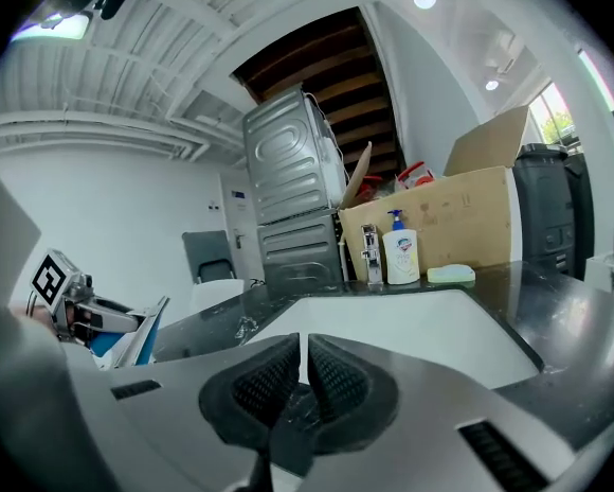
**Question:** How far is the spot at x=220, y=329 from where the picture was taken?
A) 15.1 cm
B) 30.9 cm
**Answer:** B

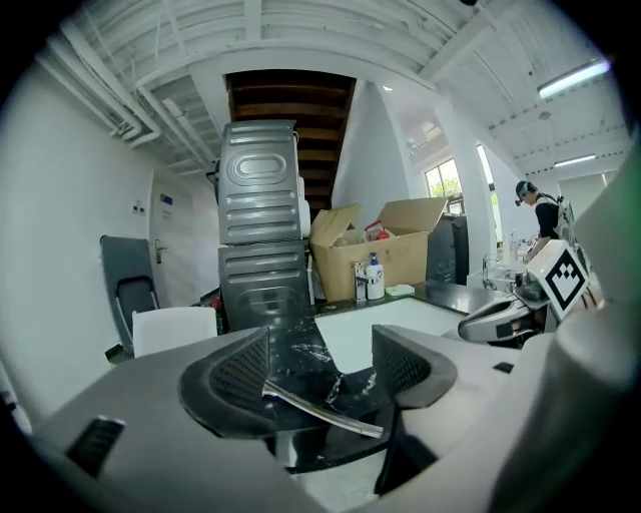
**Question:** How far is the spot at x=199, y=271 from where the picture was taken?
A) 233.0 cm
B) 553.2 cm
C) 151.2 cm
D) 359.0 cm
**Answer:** A

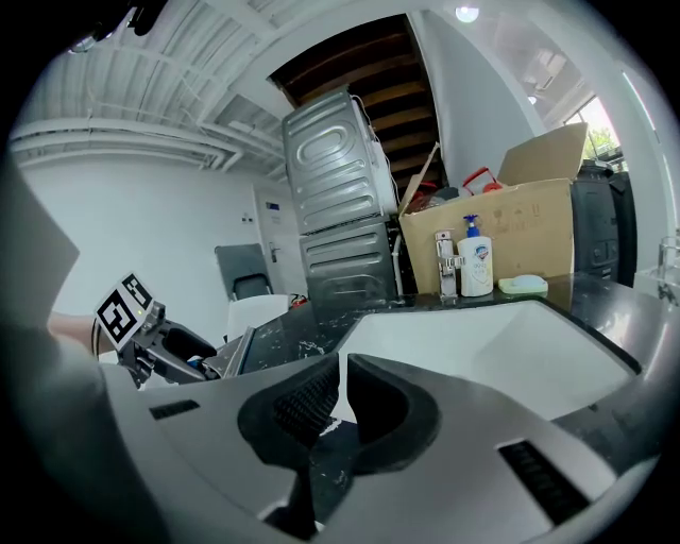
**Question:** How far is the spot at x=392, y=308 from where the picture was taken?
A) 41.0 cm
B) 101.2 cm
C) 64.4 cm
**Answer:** A

